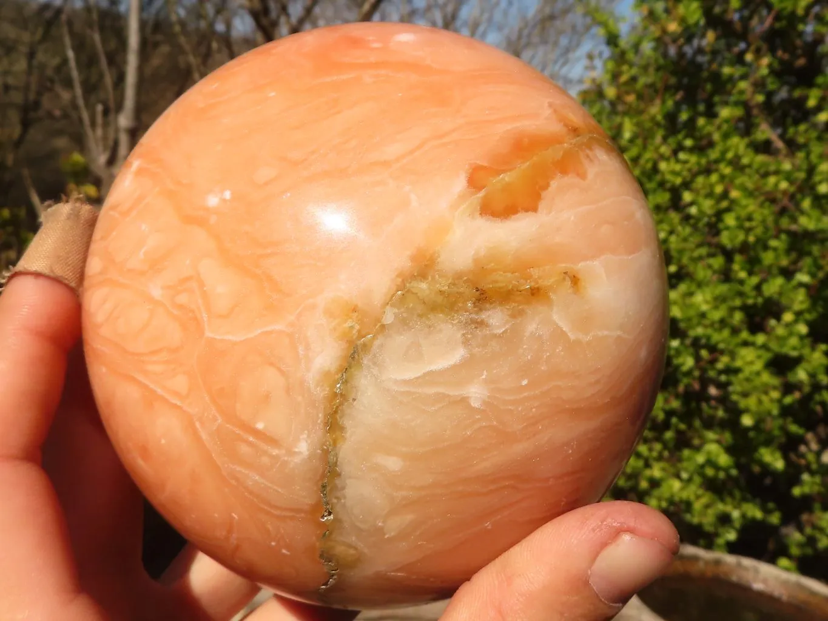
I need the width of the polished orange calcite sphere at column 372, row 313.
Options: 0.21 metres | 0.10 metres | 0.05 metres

0.10 metres

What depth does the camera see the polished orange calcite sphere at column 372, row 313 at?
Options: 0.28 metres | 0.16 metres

0.16 metres

